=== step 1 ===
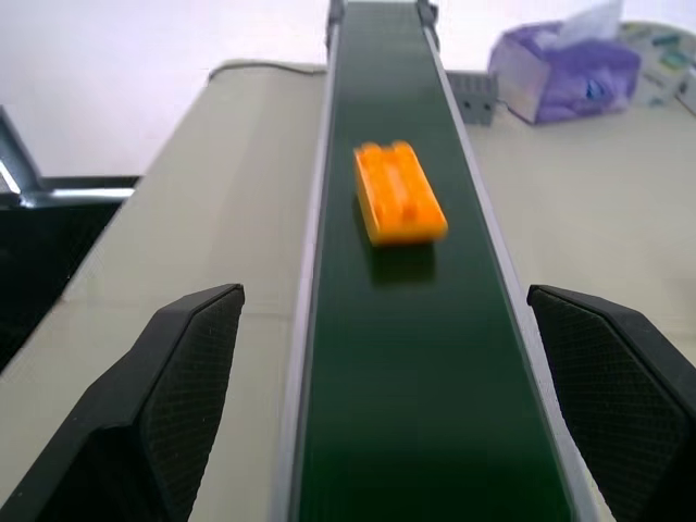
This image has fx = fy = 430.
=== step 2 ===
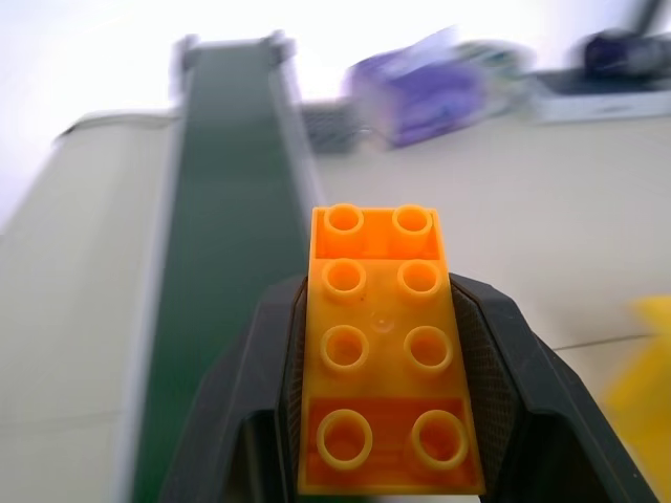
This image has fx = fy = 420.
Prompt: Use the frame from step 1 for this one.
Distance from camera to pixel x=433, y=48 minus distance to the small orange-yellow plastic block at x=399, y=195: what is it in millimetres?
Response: 195 millimeters, approximately.

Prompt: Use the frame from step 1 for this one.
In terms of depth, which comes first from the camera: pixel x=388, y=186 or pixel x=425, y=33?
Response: The nearer one is pixel x=388, y=186.

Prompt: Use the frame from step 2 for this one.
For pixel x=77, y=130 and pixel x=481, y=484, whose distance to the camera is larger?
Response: It would be pixel x=77, y=130.

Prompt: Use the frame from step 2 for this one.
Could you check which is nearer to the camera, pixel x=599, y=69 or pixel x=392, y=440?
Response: Pixel x=392, y=440, I think.

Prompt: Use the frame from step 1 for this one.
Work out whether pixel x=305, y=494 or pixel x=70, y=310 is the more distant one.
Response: Pixel x=70, y=310, I'd say.

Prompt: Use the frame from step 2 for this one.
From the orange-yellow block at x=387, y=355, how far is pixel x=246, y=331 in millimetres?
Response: Around 28 millimeters, point to point.

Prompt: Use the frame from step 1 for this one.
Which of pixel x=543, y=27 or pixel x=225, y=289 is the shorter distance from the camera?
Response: Pixel x=225, y=289 sits closer.

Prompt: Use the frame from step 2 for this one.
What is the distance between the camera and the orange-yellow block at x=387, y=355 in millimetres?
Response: Roughly 81 millimeters from the viewpoint.

